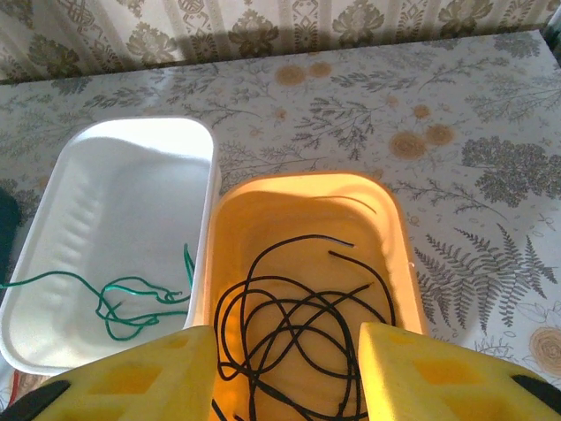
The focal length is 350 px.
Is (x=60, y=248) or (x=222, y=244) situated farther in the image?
(x=60, y=248)

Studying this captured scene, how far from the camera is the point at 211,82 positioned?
464 mm

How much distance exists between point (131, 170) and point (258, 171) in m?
0.151

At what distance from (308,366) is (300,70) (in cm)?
36.2

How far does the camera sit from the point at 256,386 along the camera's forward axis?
288mm

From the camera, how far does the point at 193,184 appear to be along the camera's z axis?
0.390m

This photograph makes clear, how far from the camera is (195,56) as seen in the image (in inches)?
19.27

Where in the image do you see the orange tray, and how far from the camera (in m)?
[299,182], 0.316 m

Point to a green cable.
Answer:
(128, 291)

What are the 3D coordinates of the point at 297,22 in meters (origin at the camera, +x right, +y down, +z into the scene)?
(0.022, -0.248, 0.452)

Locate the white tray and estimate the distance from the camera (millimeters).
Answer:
[131,193], 392 millimeters

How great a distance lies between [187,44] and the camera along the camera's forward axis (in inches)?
18.65

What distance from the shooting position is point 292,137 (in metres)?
0.412

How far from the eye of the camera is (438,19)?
45.8 cm

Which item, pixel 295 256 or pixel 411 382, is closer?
pixel 411 382

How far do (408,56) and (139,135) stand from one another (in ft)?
1.172

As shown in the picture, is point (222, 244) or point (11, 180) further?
point (11, 180)

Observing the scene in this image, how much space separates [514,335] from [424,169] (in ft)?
0.591

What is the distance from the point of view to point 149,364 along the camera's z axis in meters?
0.070

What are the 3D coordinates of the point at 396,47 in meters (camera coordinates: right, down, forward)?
(0.158, -0.222, 0.465)

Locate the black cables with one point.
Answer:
(299, 321)
